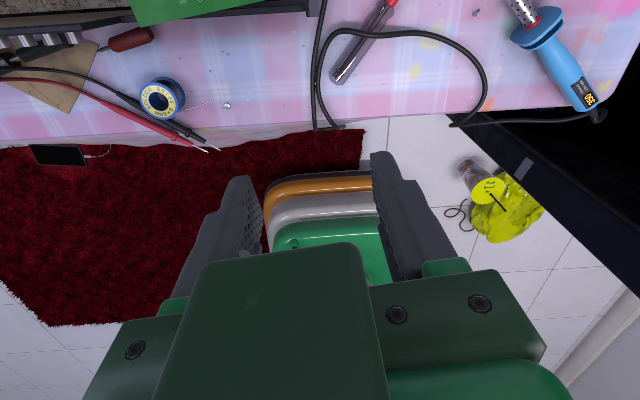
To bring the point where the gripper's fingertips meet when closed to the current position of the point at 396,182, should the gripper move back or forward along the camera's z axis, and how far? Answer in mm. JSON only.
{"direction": "back", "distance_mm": 36}

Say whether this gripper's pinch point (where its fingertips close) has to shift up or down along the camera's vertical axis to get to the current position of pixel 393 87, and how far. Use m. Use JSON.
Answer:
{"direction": "up", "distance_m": 0.111}

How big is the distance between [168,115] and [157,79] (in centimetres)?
3.7

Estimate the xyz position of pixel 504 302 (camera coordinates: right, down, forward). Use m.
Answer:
(0.039, 0.022, 0.064)

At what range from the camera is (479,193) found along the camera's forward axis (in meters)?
0.913

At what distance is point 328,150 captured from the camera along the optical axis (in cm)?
96.4

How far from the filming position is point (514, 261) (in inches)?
52.20

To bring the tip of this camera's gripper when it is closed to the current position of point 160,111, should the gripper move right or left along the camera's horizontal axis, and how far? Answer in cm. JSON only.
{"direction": "left", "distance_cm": 15.4}

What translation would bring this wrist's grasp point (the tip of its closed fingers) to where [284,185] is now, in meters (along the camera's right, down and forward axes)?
(-0.104, -0.037, 0.750)

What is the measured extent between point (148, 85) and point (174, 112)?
31mm

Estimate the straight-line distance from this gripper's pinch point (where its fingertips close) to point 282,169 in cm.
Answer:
85.7

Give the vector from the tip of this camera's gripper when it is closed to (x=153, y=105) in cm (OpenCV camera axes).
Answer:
(-16.1, -8.6, 13.9)

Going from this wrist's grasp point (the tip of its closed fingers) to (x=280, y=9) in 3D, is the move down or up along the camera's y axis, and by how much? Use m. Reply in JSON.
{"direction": "up", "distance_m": 0.117}

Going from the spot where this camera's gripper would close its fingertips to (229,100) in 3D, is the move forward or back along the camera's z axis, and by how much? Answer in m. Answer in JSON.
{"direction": "forward", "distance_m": 0.158}

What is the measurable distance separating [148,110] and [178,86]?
3.8 centimetres

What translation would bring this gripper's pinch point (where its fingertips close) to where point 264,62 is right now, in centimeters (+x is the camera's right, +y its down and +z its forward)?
(-5.1, -12.8, 13.7)

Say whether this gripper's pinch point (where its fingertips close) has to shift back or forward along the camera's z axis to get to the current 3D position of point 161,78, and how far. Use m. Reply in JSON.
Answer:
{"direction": "forward", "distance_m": 0.140}

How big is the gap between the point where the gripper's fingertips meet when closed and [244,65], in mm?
200

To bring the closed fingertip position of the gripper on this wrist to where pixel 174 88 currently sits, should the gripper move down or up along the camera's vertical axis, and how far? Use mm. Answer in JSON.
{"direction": "up", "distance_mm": 103}

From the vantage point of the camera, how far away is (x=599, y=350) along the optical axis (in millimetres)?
1649
